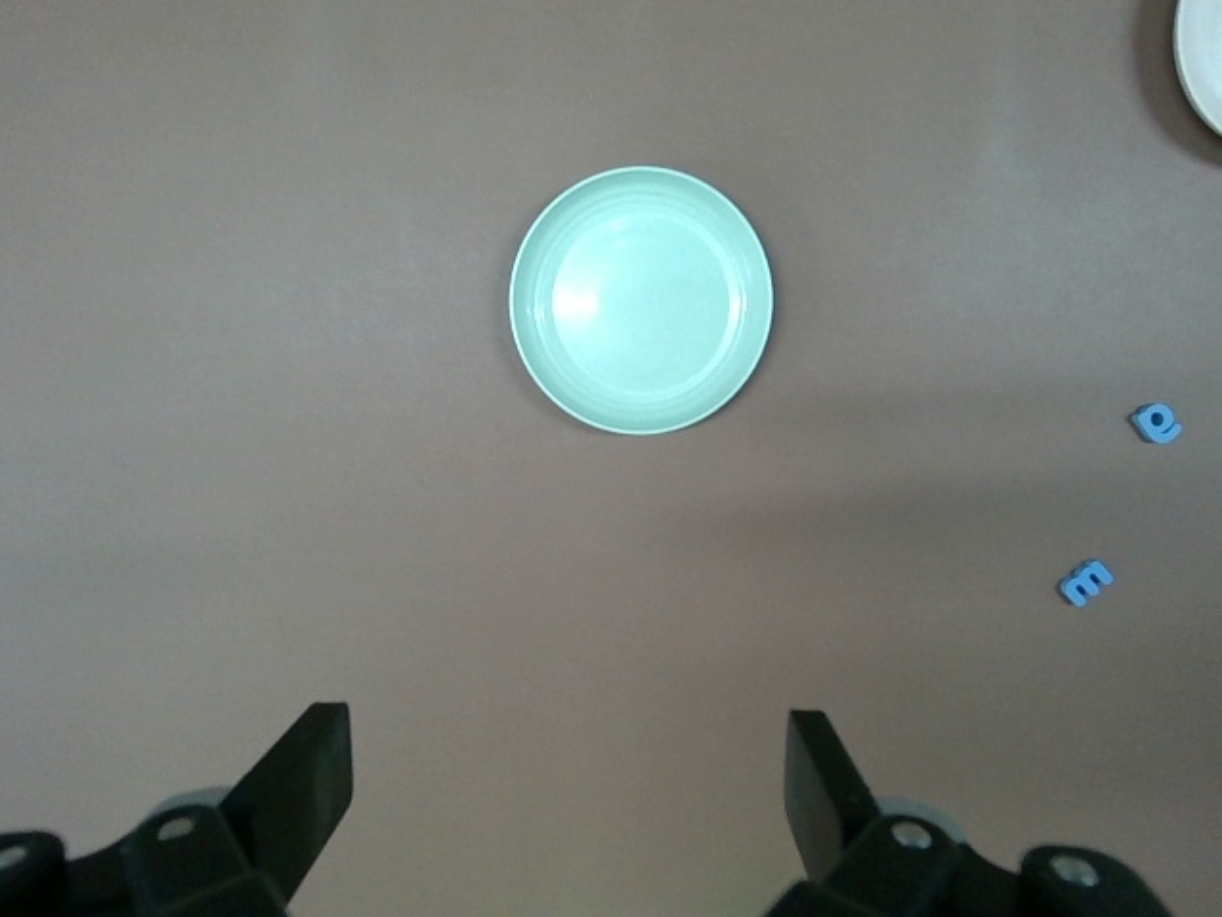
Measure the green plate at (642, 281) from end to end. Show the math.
Real size ~ 19.8 cm
Edges: (609, 173), (673, 429)
Apparent size = sqrt((673 - 609)**2 + (429 - 173)**2) = 264 px
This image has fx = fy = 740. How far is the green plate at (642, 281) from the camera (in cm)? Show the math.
Depth = focal length * real size / apparent size = 740 * 19.8 / 264 = 55.5 cm
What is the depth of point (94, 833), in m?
0.676
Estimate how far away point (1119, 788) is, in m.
0.642
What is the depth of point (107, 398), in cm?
60.9
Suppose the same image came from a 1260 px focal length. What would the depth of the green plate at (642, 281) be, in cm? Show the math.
Depth = focal length * real size / apparent size = 1260 * 19.8 / 264 = 94.5 cm
